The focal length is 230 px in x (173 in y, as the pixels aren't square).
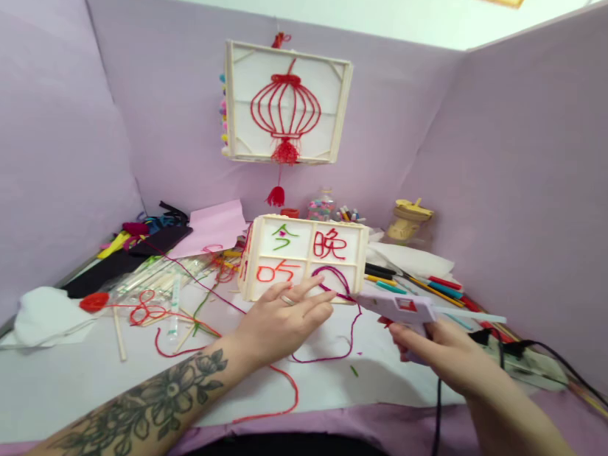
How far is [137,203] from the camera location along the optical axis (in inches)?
25.32

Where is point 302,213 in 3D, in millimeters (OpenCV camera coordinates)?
(-8, -60, 739)

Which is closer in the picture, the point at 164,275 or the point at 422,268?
the point at 164,275

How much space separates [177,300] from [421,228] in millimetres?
575

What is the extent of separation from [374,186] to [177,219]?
0.63 m

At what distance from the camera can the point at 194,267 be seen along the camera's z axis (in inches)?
18.11

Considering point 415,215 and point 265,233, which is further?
point 415,215

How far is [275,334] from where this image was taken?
9.30 inches

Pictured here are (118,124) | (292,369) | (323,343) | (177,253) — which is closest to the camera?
(292,369)

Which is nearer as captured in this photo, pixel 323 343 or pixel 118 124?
pixel 323 343

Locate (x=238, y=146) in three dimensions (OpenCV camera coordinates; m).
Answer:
(-0.112, -0.182, 0.395)

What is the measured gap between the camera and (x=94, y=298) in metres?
0.34

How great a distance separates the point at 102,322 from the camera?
1.069 ft

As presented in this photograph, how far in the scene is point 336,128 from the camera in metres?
0.43

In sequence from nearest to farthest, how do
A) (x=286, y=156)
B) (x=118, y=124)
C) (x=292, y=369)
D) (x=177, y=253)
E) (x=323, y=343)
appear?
(x=292, y=369) < (x=323, y=343) < (x=286, y=156) < (x=177, y=253) < (x=118, y=124)

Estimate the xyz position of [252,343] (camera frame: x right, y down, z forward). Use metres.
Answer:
(-0.055, 0.165, 0.235)

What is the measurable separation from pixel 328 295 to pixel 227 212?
0.47 meters

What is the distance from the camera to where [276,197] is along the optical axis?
0.57 m

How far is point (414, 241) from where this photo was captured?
62.4cm

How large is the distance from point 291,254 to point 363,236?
0.11 m

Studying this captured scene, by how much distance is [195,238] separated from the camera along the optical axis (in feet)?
1.79

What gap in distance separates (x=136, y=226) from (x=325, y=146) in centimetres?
53.1

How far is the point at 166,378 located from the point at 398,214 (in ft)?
1.93
